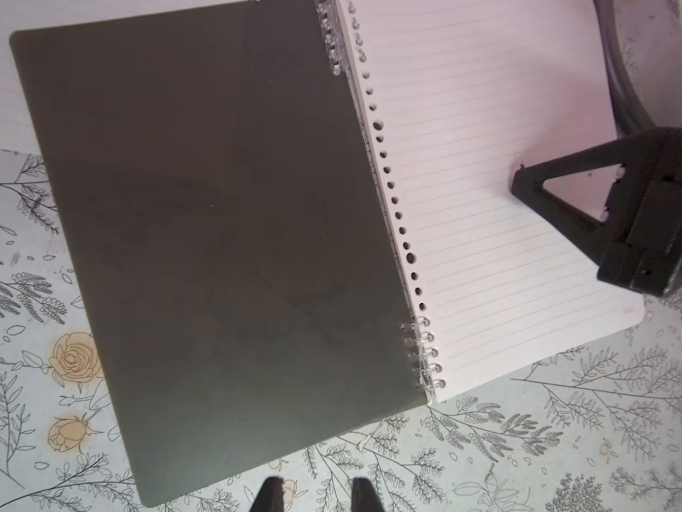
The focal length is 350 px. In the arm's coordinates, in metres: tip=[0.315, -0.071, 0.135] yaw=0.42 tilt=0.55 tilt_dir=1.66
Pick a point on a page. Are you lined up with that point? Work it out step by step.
Page: pixel (477, 50)
Spot straight below the gripper: (286, 388)
Gap right in the picture ≈ 0.131 m
Gap up in the picture ≈ 0.212 m
Picture right, in the arm's axes = (cos(yaw), sin(yaw)) = (cos(0.42), sin(0.42)) = (0.913, 0.408)
Picture up, in the arm's axes = (-sin(yaw), cos(yaw)) = (-0.408, 0.913)
Move = gap right × picture right + gap up × picture up = 0.131 × (0.913, 0.408) + 0.212 × (-0.408, 0.913) = (0.033, 0.247) m
Target = tip + move = (0.315, -0.071) + (0.033, 0.247) = (0.348, 0.176) m
Distance to move = √(0.033² + 0.247²) = 0.249 m
Lined up (within 0.02 m)? 0.249 ≥ 0.02, so no
